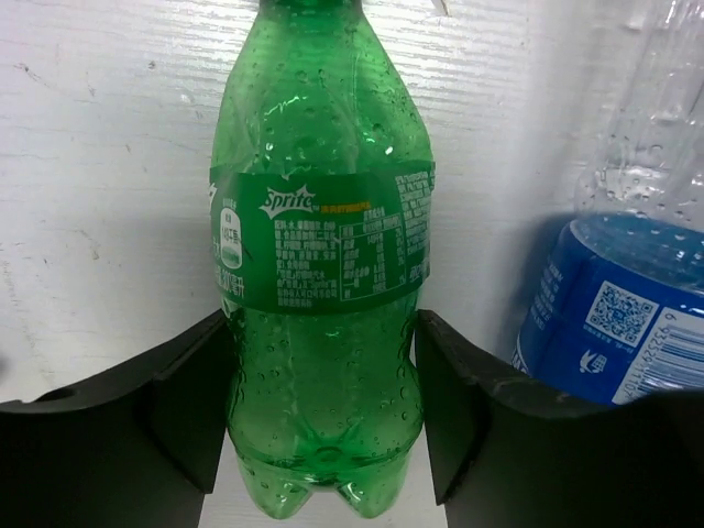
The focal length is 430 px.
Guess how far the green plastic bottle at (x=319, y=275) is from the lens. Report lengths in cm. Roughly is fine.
10 cm

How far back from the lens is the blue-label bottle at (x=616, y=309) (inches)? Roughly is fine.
5 in

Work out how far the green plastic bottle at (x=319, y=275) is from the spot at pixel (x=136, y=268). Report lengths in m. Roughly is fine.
0.09 m

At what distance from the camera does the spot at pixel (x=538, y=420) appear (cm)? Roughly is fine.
5 cm

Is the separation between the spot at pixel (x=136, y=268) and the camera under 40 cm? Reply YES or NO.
YES

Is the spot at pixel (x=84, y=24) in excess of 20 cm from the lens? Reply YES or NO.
NO

